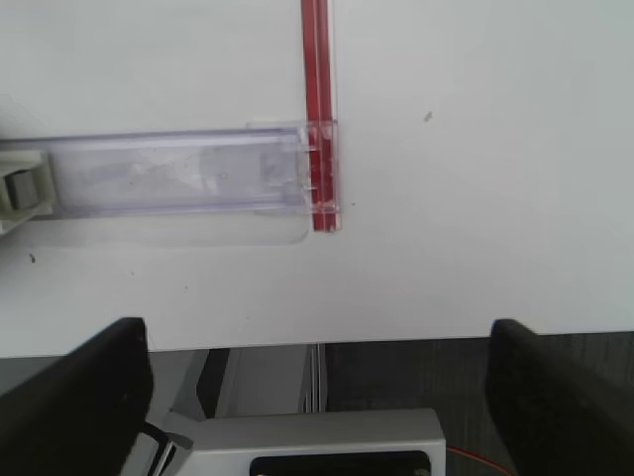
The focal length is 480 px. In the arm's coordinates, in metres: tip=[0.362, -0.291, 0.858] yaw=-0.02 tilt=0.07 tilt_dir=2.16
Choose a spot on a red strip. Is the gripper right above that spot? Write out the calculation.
Red strip: pixel (322, 171)
Where the gripper would land: (327, 229)
Error right in the image ≈ -0.003 m
Error up in the image ≈ 0.027 m
Image right, in the arm's axes = (cos(yaw), sin(yaw)) = (cos(-0.02), sin(-0.02)) = (1.000, -0.020)
Image up, in the arm's axes = (-sin(yaw), cos(yaw)) = (0.020, 1.000)
Move = error right × image right + error up × image up = -0.003 × (1.000, -0.020) + 0.027 × (0.020, 1.000) = (-0.002, 0.027) m
Goal = tip + move = (0.362, -0.291) + (-0.002, 0.027) = (0.360, -0.264) m
Distance to move = √((-0.002)² + 0.027²) = 0.027 m
Lined up (within 0.02 m)? 0.027 ≥ 0.02, so no
